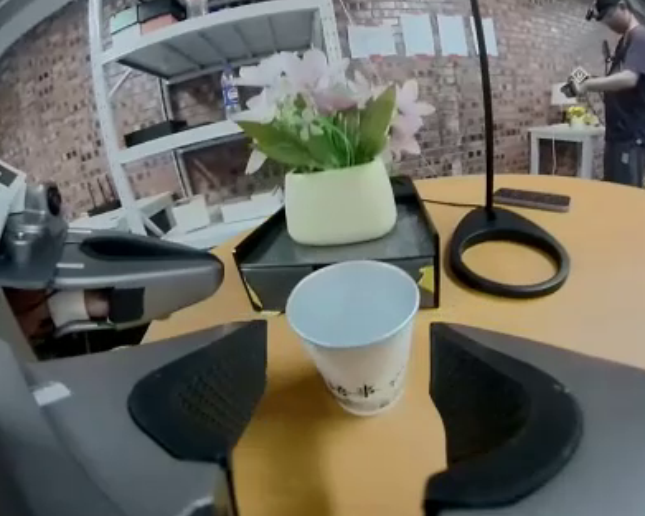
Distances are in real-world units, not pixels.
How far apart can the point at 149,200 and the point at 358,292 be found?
5.231ft

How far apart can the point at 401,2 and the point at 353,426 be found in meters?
1.91

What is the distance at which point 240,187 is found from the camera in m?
1.47

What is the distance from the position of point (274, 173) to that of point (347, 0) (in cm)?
117.4

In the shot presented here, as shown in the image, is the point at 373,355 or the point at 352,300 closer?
the point at 373,355

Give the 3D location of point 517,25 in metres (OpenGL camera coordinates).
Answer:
(1.455, 1.669, -0.996)

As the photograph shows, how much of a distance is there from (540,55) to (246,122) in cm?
245.9

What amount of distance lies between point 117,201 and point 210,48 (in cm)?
108.9

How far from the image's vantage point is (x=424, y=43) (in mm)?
1105

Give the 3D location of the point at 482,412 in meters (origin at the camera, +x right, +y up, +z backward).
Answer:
(0.046, -0.050, -0.064)

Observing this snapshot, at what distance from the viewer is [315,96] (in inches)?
6.90

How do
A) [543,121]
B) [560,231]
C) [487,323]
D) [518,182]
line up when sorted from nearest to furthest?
1. [487,323]
2. [560,231]
3. [518,182]
4. [543,121]

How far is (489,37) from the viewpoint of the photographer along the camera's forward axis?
106.1cm

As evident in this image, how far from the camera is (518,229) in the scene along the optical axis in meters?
0.27

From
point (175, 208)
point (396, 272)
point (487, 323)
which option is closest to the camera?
point (396, 272)

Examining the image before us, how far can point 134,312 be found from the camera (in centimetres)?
11.9

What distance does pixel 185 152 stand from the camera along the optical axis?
134.5 centimetres

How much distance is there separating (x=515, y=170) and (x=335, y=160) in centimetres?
207.7

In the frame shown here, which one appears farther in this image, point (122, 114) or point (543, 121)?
point (543, 121)

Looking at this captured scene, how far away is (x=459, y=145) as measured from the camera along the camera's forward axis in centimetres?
143.1

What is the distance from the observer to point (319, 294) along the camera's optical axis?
162mm

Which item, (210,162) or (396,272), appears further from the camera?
(210,162)

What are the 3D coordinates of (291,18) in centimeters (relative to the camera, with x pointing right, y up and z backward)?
(-14.9, 91.0, -68.7)
